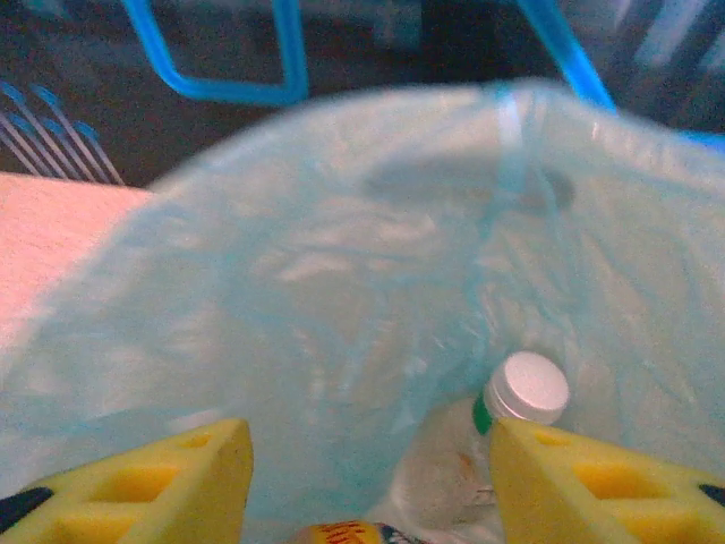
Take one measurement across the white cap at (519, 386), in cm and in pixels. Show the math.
True size ~ 4.1 cm
Edges: (487, 385), (569, 389)
Size in the image = sqrt((569 - 487)**2 + (389 - 385)**2) = 82 px
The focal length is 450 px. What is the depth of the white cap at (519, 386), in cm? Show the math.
Distance = focal length * true size / size in the image = 450 * 4.1 / 82 = 22.5 cm
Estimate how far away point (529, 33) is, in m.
0.300
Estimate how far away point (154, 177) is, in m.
0.501
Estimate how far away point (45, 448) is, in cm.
11.5
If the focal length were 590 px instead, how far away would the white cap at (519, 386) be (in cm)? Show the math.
Distance = focal length * true size / size in the image = 590 * 4.1 / 82 = 29.5 cm
